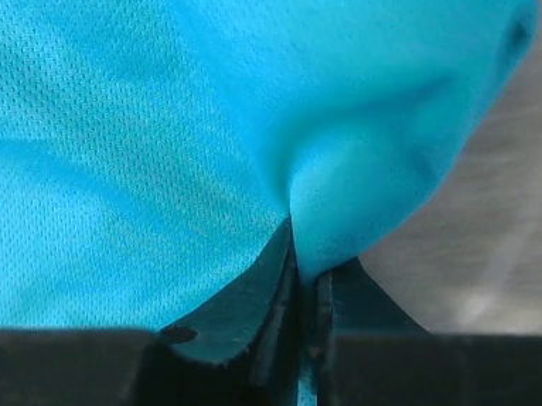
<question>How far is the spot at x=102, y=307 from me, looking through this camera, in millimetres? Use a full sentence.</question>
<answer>The spot at x=102, y=307 appears at a camera distance of 174 millimetres.</answer>
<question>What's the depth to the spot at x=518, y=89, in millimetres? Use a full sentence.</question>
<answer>In this image, the depth of the spot at x=518, y=89 is roughly 131 millimetres.</answer>
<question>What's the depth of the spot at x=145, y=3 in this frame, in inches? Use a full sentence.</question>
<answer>The camera is separated from the spot at x=145, y=3 by 5 inches.</answer>
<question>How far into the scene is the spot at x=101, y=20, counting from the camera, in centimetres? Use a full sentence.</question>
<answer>Looking through the camera, the spot at x=101, y=20 is about 14 centimetres away.</answer>
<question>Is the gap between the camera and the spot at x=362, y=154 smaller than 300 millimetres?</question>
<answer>yes</answer>
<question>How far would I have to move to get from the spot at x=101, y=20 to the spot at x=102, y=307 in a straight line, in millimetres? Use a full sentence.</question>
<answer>The actual distance between the spot at x=101, y=20 and the spot at x=102, y=307 is close to 84 millimetres.</answer>
